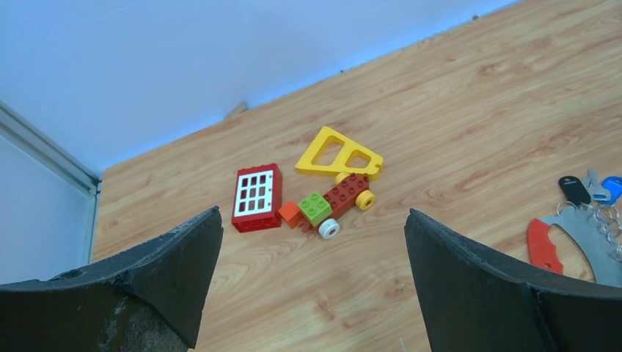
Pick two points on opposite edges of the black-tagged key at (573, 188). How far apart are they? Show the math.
True span ~ 4.1 cm
Endpoints: (566, 176), (583, 204)
Span in pixels = sqrt((583 - 566)**2 + (204 - 176)**2) = 33 px
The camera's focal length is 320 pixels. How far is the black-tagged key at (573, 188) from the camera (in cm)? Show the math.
Depth = focal length * true span / span in pixels = 320 * 4.1 / 33 = 39.8 cm
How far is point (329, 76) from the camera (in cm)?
67.0
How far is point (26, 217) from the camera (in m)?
0.478
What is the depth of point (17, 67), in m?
0.474
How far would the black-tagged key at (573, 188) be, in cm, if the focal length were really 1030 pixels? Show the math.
Depth = focal length * true span / span in pixels = 1030 * 4.1 / 33 = 128.0 cm
